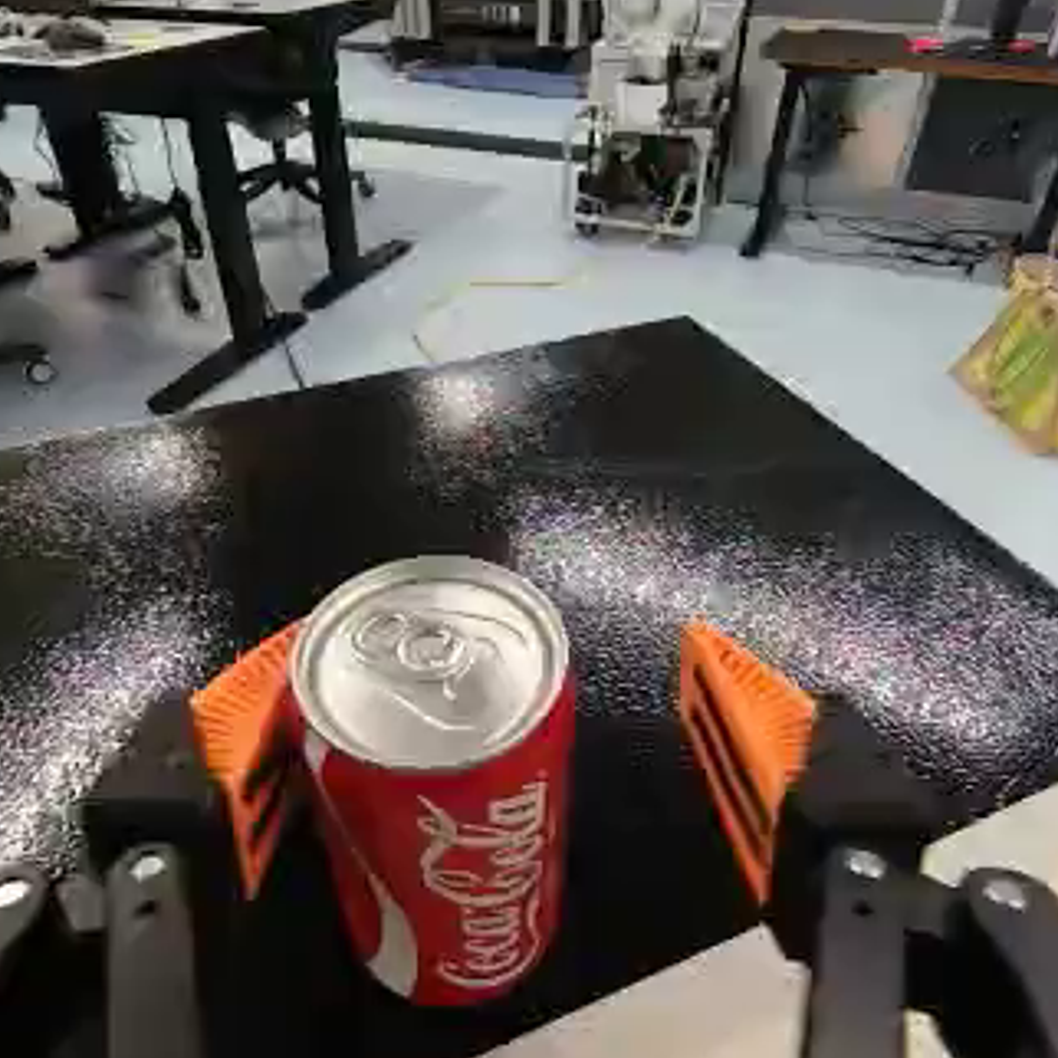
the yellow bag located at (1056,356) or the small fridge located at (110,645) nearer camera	the small fridge
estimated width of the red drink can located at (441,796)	5.0cm
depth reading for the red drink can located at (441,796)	14.1cm
